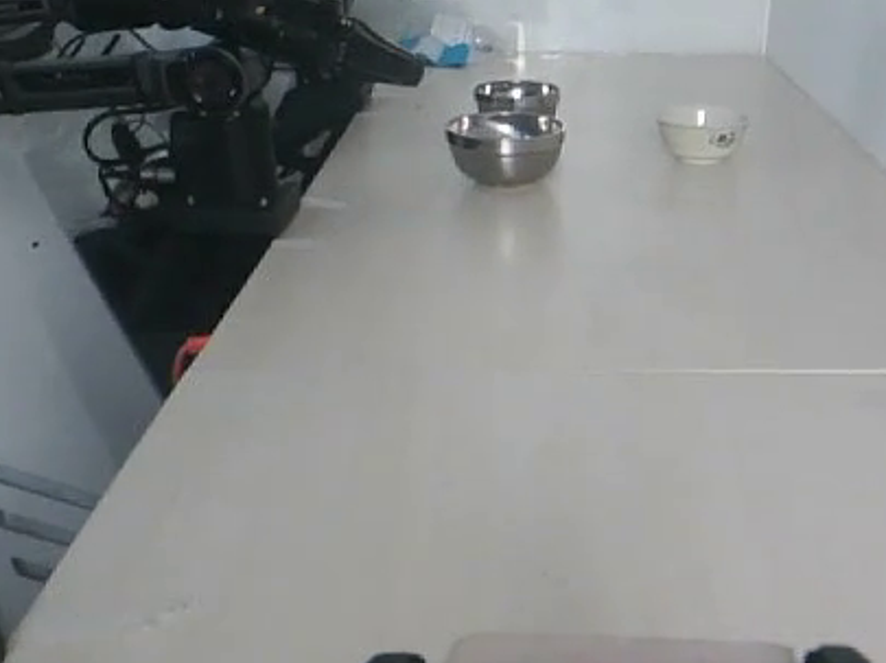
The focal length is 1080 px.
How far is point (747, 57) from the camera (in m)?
1.916
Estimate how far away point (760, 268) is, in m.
1.006
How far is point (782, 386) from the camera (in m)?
0.795
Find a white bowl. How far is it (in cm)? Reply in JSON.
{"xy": [698, 134], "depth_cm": 131.0}
